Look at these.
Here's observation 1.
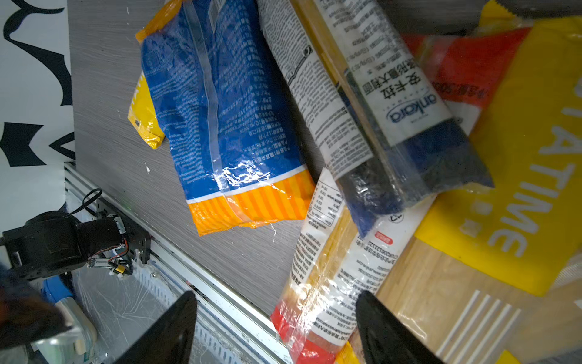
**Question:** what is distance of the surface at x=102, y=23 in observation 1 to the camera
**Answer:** 37.8 cm

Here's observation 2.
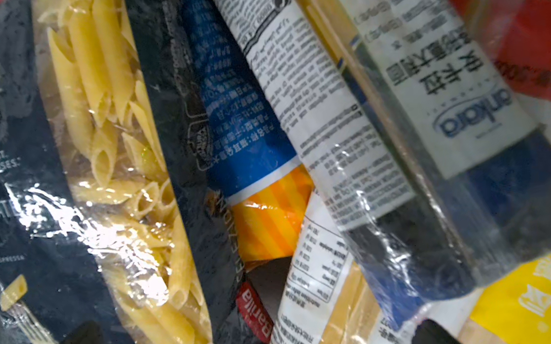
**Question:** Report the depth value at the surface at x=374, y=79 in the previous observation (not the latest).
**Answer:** 12.7 cm

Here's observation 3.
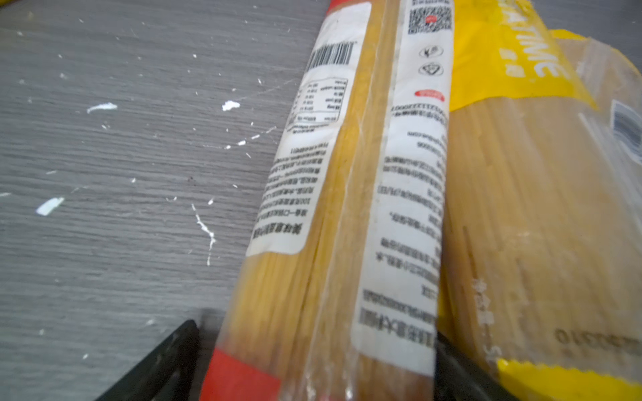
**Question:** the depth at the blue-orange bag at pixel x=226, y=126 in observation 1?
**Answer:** 19.8 cm

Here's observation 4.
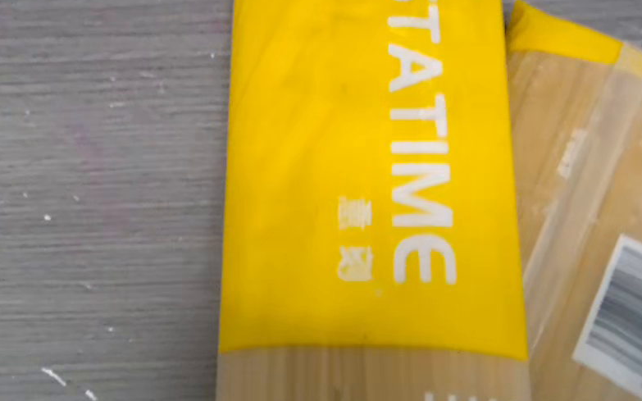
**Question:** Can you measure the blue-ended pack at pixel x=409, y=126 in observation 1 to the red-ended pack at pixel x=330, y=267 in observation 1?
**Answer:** 11.3 cm

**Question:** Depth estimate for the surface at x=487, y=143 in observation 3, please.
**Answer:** 9.9 cm

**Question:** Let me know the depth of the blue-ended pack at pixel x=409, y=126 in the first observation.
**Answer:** 11.8 cm

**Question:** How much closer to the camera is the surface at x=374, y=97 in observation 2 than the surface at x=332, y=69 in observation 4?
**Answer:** 4.8 cm

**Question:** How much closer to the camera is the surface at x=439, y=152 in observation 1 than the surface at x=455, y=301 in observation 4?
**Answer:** 3.0 cm

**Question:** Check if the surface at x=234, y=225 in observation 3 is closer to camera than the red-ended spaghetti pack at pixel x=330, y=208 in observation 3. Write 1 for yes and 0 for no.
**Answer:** 0

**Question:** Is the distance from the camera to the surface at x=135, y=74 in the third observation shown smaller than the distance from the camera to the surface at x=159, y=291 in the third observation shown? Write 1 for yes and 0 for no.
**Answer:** 0

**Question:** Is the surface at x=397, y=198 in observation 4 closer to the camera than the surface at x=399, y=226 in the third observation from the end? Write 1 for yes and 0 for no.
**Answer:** 0

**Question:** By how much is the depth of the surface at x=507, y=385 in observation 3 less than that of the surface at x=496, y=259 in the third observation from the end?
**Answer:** 5.3 cm

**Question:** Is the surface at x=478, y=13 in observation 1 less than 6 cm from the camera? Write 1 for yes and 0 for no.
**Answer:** 0

